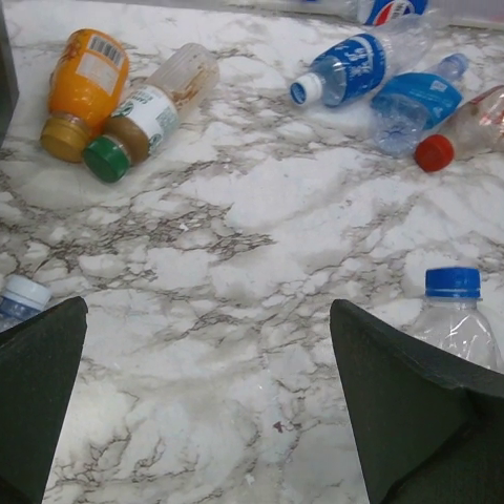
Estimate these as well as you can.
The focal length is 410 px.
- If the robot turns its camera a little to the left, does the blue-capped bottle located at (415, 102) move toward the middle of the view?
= no
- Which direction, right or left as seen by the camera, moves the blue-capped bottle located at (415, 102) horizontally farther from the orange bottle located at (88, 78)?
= right
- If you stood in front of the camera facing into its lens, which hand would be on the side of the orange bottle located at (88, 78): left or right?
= right
